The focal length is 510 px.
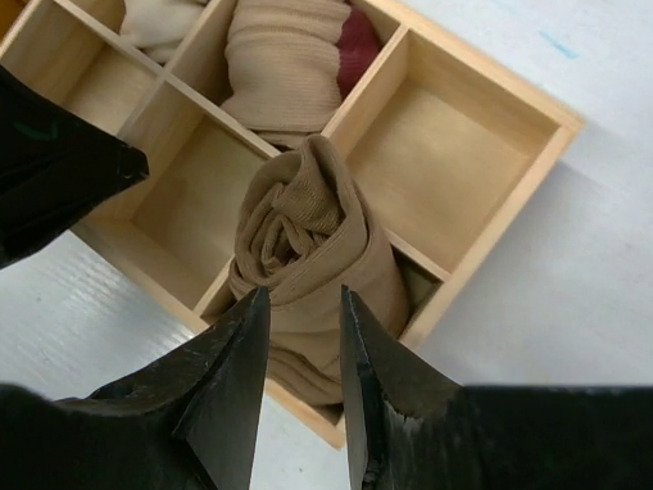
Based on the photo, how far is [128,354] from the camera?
269 millimetres

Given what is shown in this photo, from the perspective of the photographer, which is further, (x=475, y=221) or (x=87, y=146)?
(x=475, y=221)

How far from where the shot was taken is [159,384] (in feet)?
0.263

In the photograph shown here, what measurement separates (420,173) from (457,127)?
29 millimetres

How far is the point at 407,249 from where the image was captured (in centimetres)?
20.6

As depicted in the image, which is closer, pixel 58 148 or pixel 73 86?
pixel 58 148

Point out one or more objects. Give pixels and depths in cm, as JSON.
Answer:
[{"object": "wooden box", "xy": [452, 159], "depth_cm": 24.9}, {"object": "table", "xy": [619, 268], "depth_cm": 23.7}]

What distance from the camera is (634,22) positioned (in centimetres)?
24.3

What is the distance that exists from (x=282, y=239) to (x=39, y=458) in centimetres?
15.8

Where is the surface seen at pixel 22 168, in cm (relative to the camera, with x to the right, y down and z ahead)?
(-11.2, -2.8, 18.2)

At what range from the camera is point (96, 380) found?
271 millimetres

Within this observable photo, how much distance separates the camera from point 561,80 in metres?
0.246

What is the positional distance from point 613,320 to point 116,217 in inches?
9.82

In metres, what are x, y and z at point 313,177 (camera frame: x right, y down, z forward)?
(-0.005, -0.024, 0.179)

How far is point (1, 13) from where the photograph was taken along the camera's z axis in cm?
24.9

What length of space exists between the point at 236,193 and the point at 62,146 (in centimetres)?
9.1

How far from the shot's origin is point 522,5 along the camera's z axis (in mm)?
250

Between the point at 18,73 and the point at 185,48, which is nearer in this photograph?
the point at 185,48
